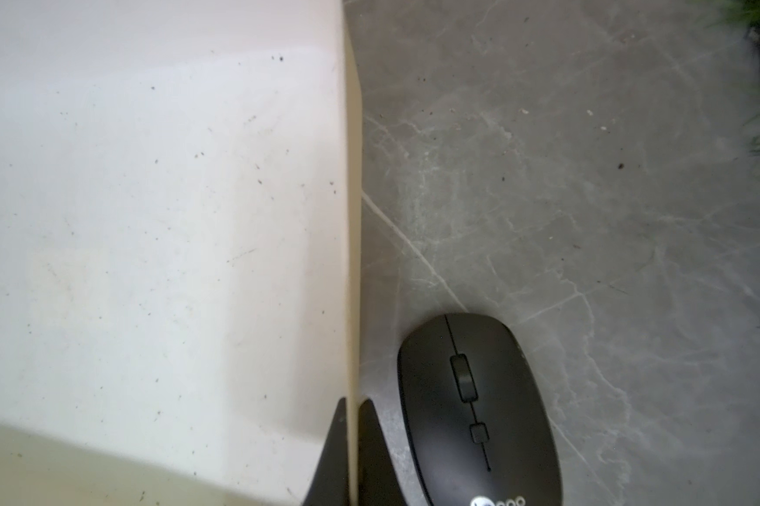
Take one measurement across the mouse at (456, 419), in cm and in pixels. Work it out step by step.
Real span ≈ 5.7 cm
Endpoints: (406, 431), (542, 401)
Apparent span = √((542 - 406)² + (431 - 401)²) = 139 px
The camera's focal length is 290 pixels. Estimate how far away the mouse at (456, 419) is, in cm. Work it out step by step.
Distance = focal length · real span / apparent span = 290 · 5.7 / 139 = 11.9 cm
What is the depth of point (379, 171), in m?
0.146
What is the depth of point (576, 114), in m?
0.135
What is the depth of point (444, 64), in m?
0.142
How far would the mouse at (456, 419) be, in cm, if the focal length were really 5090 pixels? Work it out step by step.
Distance = focal length · real span / apparent span = 5090 · 5.7 / 139 = 208.7 cm
